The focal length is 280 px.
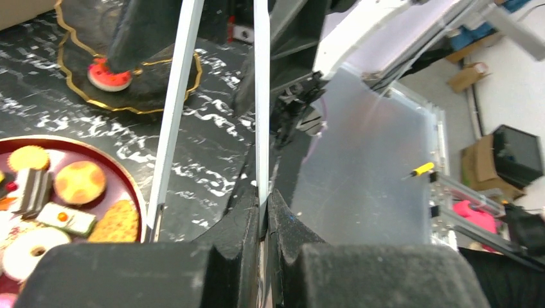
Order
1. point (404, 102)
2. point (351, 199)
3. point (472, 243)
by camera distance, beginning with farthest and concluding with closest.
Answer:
point (404, 102)
point (472, 243)
point (351, 199)

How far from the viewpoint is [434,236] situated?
69.3 centimetres

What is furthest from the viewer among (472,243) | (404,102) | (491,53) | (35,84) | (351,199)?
(491,53)

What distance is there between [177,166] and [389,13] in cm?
45.8

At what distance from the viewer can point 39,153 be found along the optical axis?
0.43 m

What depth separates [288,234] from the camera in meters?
0.08

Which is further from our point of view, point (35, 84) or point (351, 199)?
point (351, 199)

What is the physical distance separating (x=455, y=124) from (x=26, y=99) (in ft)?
9.30

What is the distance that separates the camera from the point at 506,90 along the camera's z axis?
2.39m

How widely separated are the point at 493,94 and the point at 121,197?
3.12 metres

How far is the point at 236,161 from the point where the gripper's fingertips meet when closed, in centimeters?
42.7

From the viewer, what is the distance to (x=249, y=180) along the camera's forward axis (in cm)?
56.6

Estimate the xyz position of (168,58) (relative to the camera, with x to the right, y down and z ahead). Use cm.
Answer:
(-20.4, -20.3, 56.7)

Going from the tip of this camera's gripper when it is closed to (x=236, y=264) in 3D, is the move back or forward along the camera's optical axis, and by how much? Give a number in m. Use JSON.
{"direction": "back", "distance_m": 0.103}

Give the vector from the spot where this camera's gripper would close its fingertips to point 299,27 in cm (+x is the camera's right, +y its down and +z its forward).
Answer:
(2.4, -10.2, 3.1)

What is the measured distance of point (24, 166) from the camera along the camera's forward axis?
412 millimetres

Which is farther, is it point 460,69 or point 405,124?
point 460,69

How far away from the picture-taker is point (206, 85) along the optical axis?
62.5 centimetres

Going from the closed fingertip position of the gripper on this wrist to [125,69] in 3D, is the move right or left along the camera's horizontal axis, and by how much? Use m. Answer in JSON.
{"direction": "left", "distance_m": 0.087}

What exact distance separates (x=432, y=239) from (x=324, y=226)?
12.33 inches

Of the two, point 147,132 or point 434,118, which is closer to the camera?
point 147,132

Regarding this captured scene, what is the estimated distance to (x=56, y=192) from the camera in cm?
42.0

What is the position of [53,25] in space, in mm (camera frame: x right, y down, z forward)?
(-424, -260, 544)

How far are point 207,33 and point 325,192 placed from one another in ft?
1.56

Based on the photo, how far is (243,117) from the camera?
624 mm

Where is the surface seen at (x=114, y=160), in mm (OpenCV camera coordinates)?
(-251, 7, 454)

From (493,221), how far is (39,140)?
1.09m
